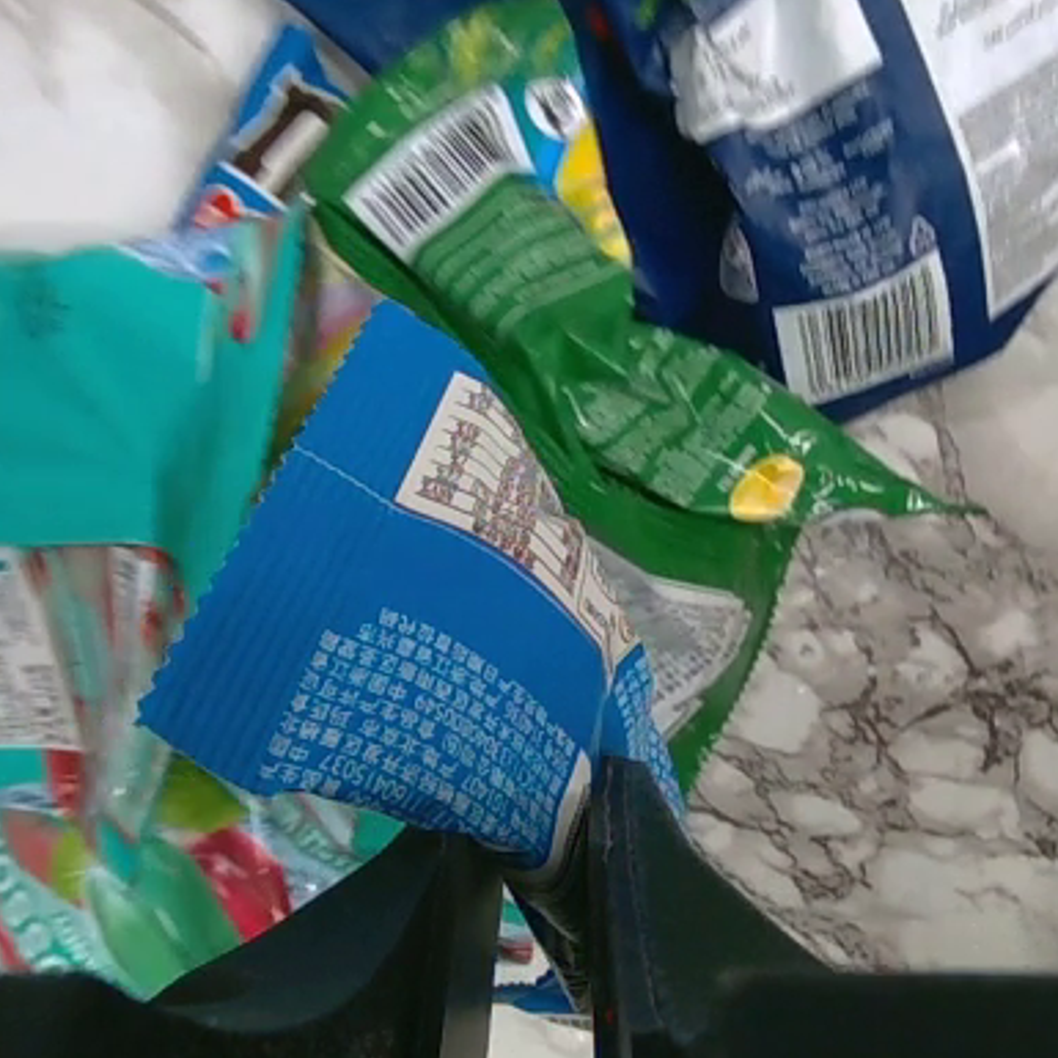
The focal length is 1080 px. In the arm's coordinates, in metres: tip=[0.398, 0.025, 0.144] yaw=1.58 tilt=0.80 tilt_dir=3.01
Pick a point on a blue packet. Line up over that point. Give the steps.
Blue packet: pixel (399, 663)
Spot straight below the gripper: (548, 783)
Offset right in the picture ≈ -0.019 m
Offset up in the picture ≈ 0.020 m
Picture right, in the arm's axes = (cos(yaw), sin(yaw)) = (cos(1.58), sin(1.58)) = (-0.009, 1.000)
Picture up, in the arm's axes = (-sin(yaw), cos(yaw)) = (-1.000, -0.009)
Move = offset right * picture right + offset up * picture up = -0.019 * (-0.009, 1.000) + 0.020 * (-1.000, -0.009) = (-0.020, -0.019) m
New position = tip + move = (0.398, 0.025) + (-0.020, -0.019) = (0.378, 0.006) m
Distance to move = sqrt((-0.020)^2 + (-0.019)^2) = 0.028 m
Lined up already (within 0.02 m)? 0.028 >= 0.02, so no
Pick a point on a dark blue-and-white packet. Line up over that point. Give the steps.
Dark blue-and-white packet: pixel (894, 169)
Spot straight below the gripper: (548, 783)
Offset right in the picture ≈ 0.081 m
Offset up in the picture ≈ 0.112 m
Picture right, in the arm's axes = (cos(yaw), sin(yaw)) = (cos(1.58), sin(1.58)) = (-0.009, 1.000)
Picture up, in the arm's axes = (-sin(yaw), cos(yaw)) = (-1.000, -0.009)
Move = offset right * picture right + offset up * picture up = 0.081 * (-0.009, 1.000) + 0.112 * (-1.000, -0.009) = (-0.113, 0.080) m
New position = tip + move = (0.398, 0.025) + (-0.113, 0.080) = (0.285, 0.105) m
Distance to move = sqrt((-0.113)^2 + 0.080^2) = 0.138 m
Lined up already (within 0.02 m)? 0.138 >= 0.02, so no
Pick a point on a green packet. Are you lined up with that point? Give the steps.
Green packet: pixel (592, 361)
Spot straight below the gripper: (548, 783)
Offset right in the picture ≈ 0.014 m
Offset up in the picture ≈ 0.067 m
Picture right, in the arm's axes = (cos(yaw), sin(yaw)) = (cos(1.58), sin(1.58)) = (-0.009, 1.000)
Picture up, in the arm's axes = (-sin(yaw), cos(yaw)) = (-1.000, -0.009)
Move = offset right * picture right + offset up * picture up = 0.014 * (-0.009, 1.000) + 0.067 * (-1.000, -0.009) = (-0.067, 0.013) m
New position = tip + move = (0.398, 0.025) + (-0.067, 0.013) = (0.331, 0.038) m
Distance to move = sqrt((-0.067)^2 + 0.013^2) = 0.068 m
Lined up (within 0.02 m)? 0.068 >= 0.02, so no
